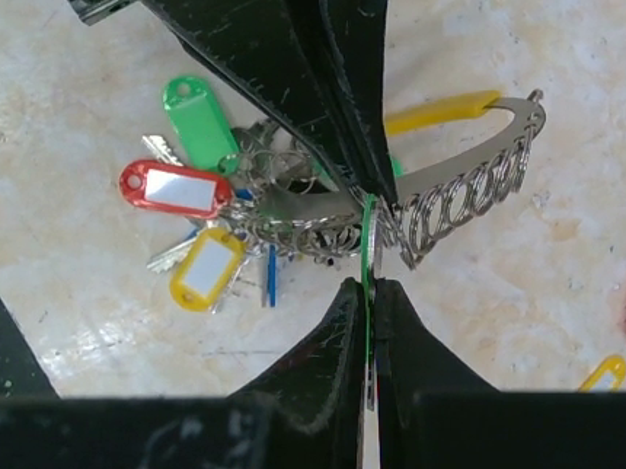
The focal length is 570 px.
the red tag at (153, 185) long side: 4.9 centimetres
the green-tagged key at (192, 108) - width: 2.2 centimetres
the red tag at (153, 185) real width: 2.1 centimetres
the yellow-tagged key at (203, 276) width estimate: 2.2 centimetres
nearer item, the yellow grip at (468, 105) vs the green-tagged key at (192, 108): The green-tagged key
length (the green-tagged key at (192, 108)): 4.7 centimetres
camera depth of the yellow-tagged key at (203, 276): 27.1 centimetres
